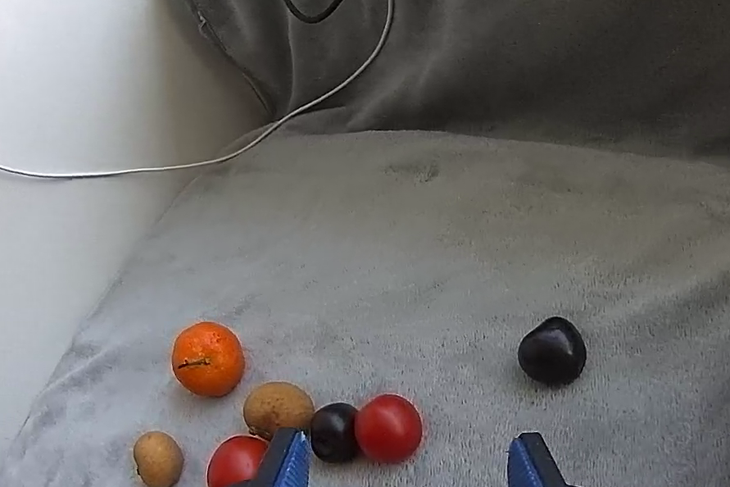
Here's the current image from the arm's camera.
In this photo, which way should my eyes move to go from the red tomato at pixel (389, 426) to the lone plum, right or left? right
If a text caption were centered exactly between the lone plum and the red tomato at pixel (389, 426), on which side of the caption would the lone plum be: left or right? right
